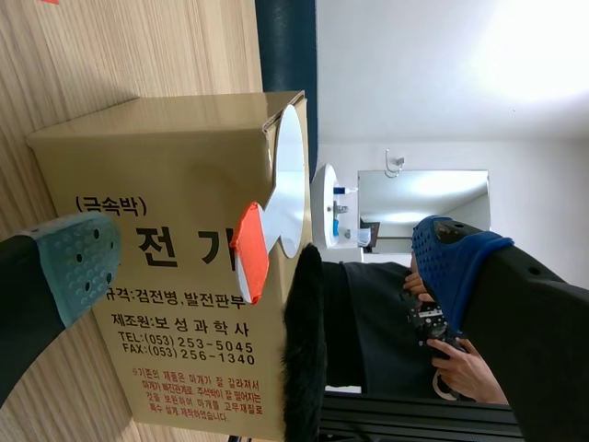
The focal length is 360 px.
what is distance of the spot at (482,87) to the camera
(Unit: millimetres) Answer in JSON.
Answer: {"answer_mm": 2020}
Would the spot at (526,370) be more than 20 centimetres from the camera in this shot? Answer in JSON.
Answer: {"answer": false}
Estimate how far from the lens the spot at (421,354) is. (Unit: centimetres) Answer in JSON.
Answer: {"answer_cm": 92}
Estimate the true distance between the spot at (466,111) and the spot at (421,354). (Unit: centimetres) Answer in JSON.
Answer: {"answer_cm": 187}
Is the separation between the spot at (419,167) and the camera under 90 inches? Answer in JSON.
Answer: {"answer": false}
